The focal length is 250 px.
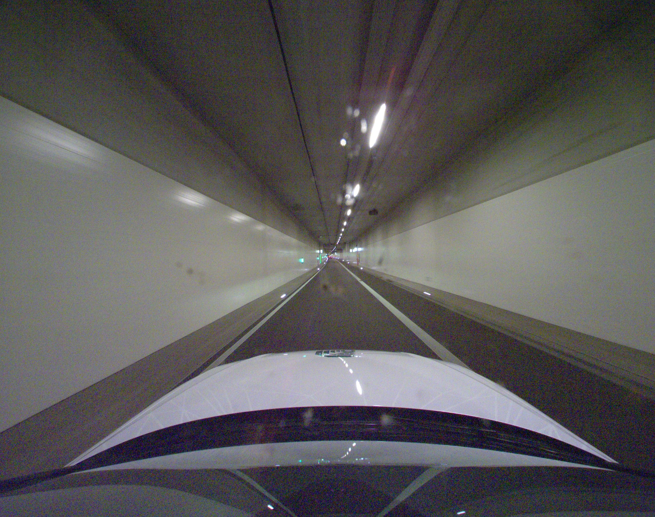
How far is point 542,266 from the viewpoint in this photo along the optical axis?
17.6 ft

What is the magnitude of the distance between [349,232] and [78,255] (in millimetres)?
33353

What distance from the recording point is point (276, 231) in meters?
12.9

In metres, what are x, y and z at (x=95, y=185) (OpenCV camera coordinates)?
(-3.01, -0.90, 3.12)

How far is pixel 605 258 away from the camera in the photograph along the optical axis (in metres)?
4.09

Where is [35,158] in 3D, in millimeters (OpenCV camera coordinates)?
(-3024, -991, 2499)

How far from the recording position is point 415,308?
705 cm

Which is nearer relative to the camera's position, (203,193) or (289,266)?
(203,193)

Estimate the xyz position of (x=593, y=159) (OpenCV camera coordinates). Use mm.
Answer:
(4476, -1645, 4199)

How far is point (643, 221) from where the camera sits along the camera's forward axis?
11.7 ft

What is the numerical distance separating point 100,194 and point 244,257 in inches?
200

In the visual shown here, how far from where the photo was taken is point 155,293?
4.06 metres

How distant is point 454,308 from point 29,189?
8124mm

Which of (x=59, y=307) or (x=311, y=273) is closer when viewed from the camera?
(x=59, y=307)

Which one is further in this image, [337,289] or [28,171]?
[337,289]

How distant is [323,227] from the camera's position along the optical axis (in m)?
28.2

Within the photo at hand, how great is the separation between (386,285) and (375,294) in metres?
3.34

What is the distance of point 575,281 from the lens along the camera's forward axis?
4.61m

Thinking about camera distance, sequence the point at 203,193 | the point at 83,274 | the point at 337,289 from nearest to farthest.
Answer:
1. the point at 83,274
2. the point at 203,193
3. the point at 337,289

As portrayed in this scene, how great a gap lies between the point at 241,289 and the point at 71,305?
4.97 metres

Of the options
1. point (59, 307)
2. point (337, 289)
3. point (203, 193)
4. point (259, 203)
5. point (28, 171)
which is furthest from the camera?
point (337, 289)

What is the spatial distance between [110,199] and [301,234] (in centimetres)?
1996

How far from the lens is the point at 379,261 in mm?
24545
